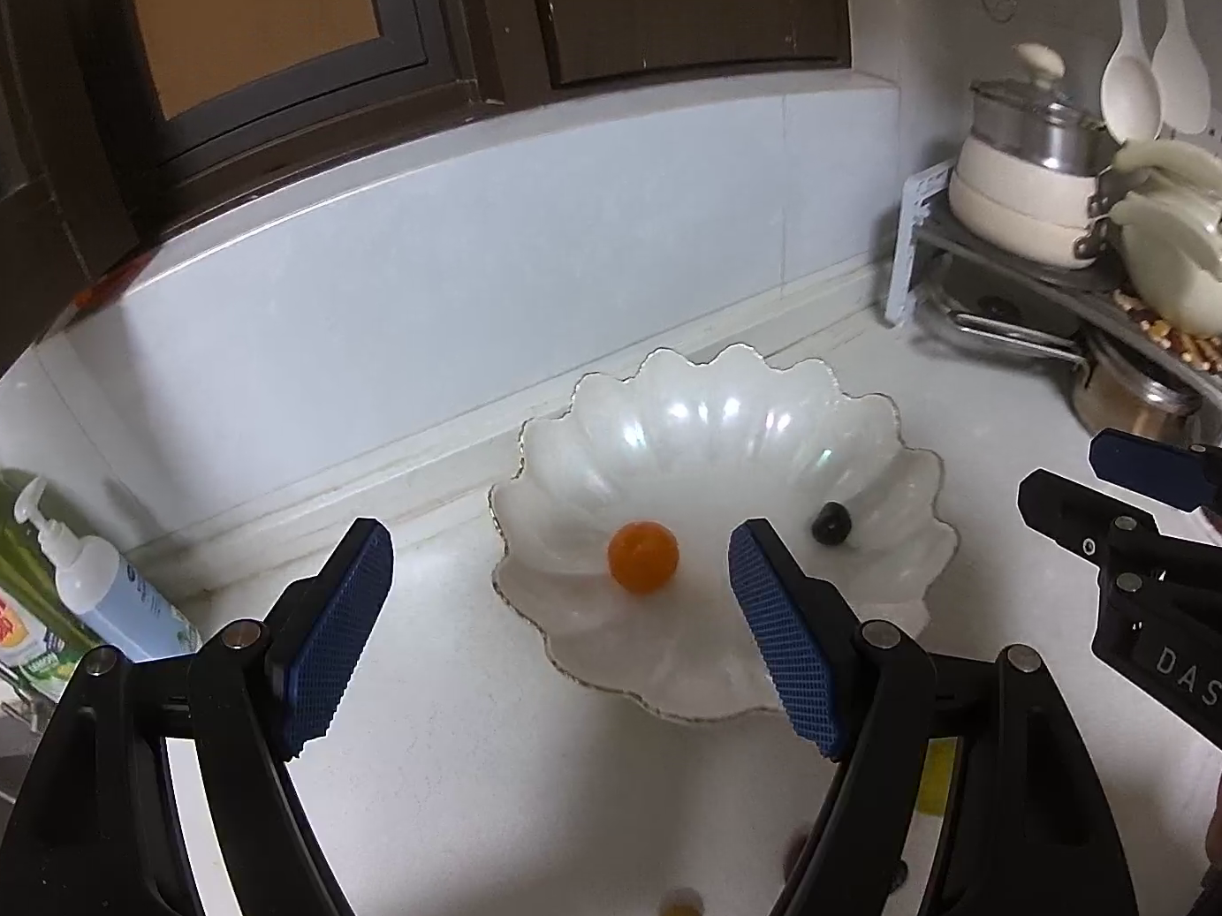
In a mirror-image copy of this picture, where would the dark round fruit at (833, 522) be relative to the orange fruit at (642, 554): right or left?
Left

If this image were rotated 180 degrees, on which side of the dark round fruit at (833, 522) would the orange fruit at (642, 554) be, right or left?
Right

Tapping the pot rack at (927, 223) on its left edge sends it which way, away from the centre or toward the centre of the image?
Away from the centre

